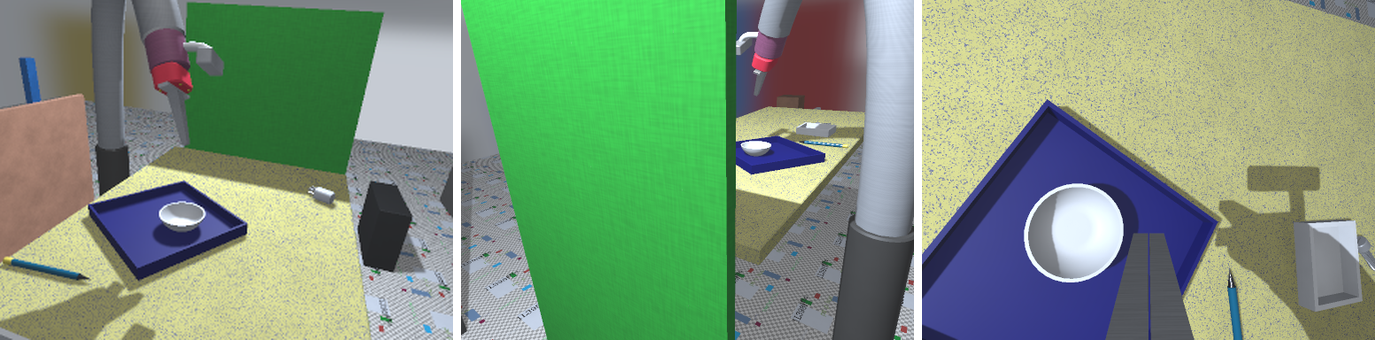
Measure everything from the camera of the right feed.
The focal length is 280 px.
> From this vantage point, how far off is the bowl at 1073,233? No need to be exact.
26 cm
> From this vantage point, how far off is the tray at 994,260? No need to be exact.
24 cm
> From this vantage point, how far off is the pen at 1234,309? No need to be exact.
31 cm
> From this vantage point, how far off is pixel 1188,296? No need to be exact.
30 cm
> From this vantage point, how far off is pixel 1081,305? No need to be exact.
26 cm
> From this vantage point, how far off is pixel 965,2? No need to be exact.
25 cm
